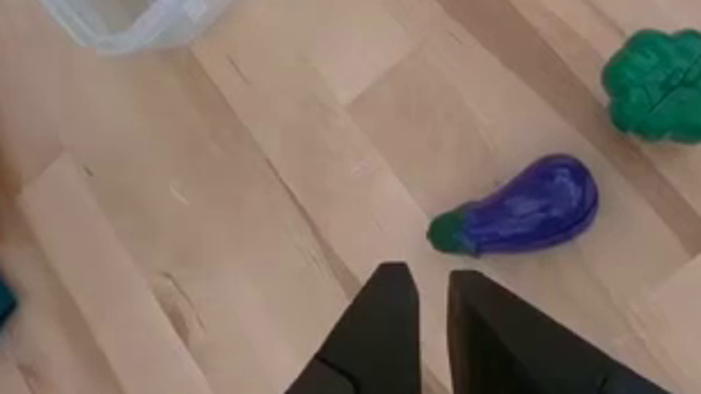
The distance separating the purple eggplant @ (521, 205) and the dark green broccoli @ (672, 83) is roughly 7.5 centimetres.
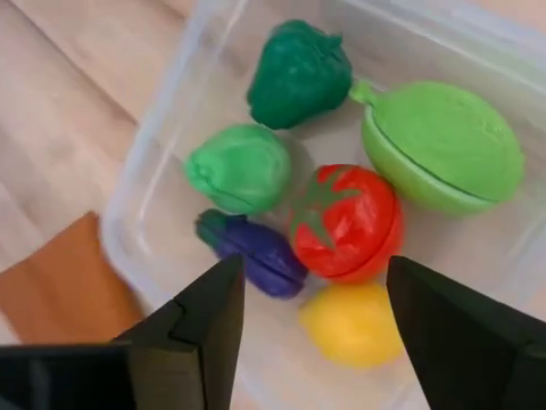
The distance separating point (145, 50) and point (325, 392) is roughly 25.8 centimetres.
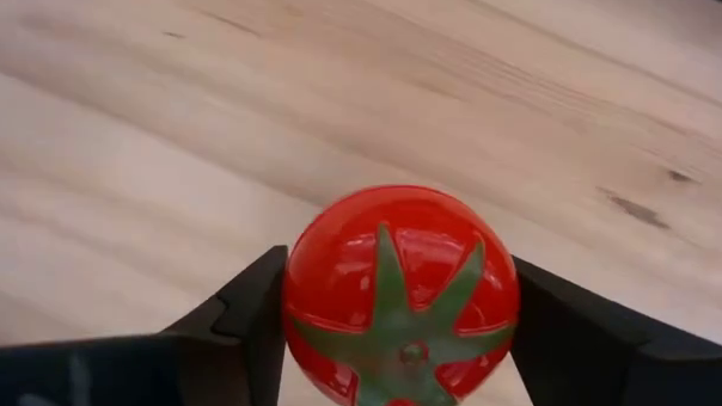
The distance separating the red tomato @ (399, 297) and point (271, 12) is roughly 12.8 centimetres.
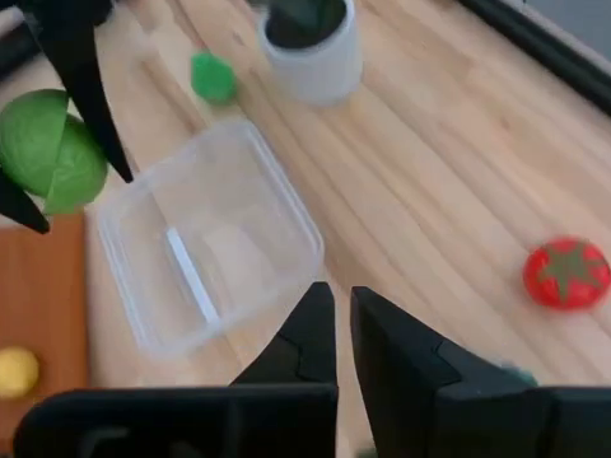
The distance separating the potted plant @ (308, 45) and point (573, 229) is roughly 27.8 centimetres.
